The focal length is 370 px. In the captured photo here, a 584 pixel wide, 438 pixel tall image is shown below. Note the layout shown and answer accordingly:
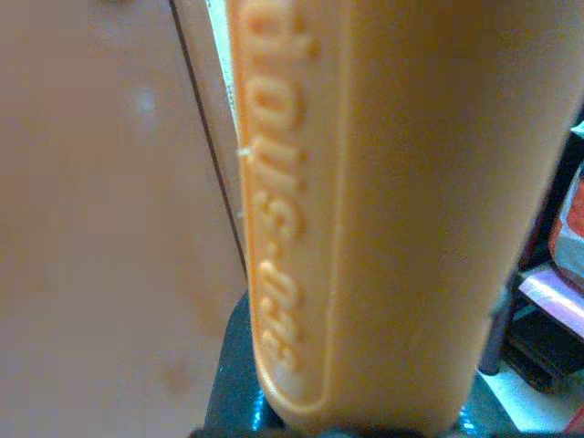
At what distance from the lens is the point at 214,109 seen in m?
0.490

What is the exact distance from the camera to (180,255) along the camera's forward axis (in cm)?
57.2

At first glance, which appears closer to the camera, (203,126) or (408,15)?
(408,15)

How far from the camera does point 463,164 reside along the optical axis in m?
0.043

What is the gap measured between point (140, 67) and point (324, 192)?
1.472 ft

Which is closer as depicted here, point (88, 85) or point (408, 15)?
point (408, 15)

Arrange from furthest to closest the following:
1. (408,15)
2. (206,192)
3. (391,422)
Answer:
1. (206,192)
2. (391,422)
3. (408,15)

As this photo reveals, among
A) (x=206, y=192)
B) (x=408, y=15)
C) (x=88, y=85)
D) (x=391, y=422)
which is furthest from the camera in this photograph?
(x=206, y=192)

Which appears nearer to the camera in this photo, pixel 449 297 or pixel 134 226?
pixel 449 297

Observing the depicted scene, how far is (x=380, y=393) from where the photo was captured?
0.194ft

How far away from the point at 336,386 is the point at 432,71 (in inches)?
1.90

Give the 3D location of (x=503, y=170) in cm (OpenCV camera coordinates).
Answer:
(2.5, -0.6, 4.5)

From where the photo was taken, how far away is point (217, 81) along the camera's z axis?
47.6 centimetres

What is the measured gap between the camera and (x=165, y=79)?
44.4 cm

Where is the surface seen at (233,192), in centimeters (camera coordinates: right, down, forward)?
(-9.4, -3.8, 56.2)

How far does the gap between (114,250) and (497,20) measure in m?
0.555

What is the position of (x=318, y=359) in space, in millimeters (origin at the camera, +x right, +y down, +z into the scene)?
(4, 23, 60)

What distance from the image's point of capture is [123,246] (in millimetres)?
520

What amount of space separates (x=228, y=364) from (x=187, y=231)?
20.03 inches

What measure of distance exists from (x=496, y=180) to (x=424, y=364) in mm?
30

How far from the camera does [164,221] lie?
532mm

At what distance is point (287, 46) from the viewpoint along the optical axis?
0.044 m
